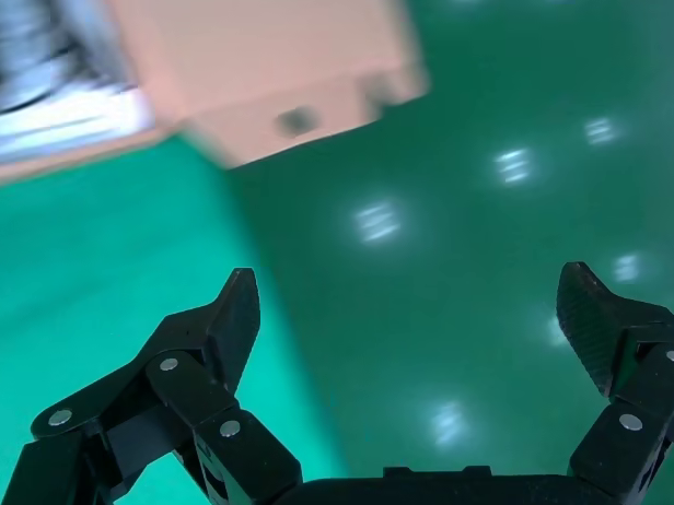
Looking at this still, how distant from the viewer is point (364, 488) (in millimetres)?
68

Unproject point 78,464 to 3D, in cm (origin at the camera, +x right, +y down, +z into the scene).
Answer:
(-4.3, 3.5, 8.2)

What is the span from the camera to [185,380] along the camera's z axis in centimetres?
9.7

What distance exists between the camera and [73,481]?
3.09 inches

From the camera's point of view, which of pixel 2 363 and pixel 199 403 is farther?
pixel 2 363

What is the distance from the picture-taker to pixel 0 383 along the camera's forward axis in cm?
35.1

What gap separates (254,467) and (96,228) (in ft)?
1.179

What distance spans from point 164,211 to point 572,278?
1.160ft

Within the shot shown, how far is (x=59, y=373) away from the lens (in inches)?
14.59

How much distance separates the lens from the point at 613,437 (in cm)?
7.3

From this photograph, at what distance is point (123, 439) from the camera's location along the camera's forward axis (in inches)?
3.79

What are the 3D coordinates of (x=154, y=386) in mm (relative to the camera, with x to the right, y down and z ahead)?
(-36, 26, 97)

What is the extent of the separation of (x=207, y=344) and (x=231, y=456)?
0.125 feet

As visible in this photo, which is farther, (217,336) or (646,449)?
(217,336)

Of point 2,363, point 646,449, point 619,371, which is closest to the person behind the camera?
point 646,449

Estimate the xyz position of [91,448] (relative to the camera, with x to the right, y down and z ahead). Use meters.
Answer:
(-0.044, 0.035, 0.089)

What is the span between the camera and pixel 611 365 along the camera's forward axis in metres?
0.111

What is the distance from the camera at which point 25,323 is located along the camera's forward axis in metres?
0.360

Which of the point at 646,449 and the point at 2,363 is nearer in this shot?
the point at 646,449

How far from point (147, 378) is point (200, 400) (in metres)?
0.020

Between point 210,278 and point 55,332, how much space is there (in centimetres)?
12.2

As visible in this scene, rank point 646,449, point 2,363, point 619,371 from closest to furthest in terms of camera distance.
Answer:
point 646,449
point 619,371
point 2,363

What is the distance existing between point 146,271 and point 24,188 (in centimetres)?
10.2
